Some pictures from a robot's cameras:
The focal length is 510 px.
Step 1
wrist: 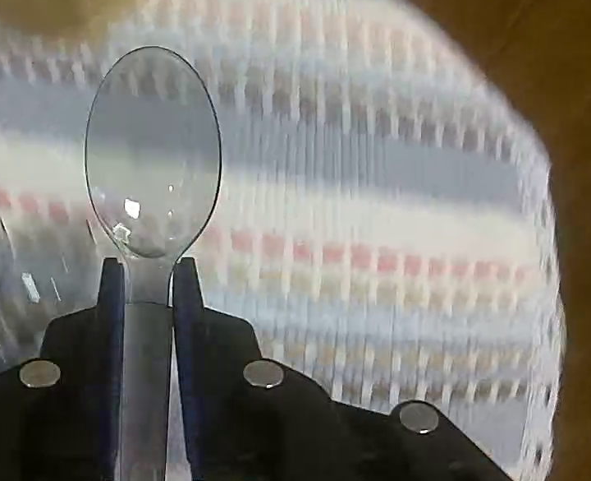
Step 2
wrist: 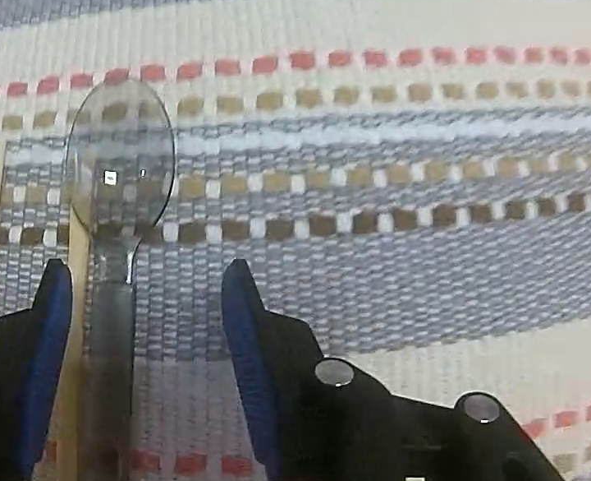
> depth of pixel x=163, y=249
about 5.8 inches
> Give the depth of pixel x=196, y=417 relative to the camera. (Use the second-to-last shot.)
about 3.1 inches
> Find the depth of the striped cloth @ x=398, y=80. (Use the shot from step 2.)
about 6.5 inches
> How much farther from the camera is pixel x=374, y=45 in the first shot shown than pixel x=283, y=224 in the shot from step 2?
4.0 inches
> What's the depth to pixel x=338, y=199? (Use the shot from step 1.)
about 8.7 inches
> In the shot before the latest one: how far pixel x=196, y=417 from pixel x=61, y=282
about 4.9 inches
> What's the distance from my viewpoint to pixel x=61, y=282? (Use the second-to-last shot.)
about 7.0 inches
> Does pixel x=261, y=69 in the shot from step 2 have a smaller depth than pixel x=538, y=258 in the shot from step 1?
yes
